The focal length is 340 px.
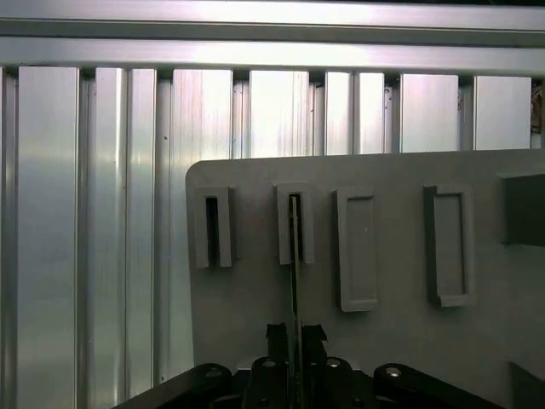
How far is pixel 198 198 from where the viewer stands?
0.15m

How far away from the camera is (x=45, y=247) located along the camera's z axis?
0.17 meters

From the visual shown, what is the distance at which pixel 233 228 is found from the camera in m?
0.16

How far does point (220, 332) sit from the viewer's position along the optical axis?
168 mm

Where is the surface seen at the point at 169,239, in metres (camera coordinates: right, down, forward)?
(-0.054, 0.016, 0.177)

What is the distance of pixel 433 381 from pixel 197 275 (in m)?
0.11

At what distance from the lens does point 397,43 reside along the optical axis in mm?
178

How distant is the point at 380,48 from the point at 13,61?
0.19 metres

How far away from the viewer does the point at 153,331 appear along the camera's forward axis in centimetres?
17.7

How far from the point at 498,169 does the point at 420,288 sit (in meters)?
0.07

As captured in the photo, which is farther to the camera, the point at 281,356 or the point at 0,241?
the point at 0,241

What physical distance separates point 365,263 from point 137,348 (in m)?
0.13

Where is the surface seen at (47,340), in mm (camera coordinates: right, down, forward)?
(-119, 69, 175)

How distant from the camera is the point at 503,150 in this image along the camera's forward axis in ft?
0.56

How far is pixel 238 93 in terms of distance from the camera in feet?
0.59

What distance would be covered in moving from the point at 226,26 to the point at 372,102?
87 millimetres

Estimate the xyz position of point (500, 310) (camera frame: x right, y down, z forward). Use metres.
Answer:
(0.117, 0.052, 0.171)

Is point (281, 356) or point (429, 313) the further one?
point (429, 313)

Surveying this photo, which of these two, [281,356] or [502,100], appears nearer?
[281,356]

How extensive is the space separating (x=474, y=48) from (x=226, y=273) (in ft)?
0.58

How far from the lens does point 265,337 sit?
167 millimetres
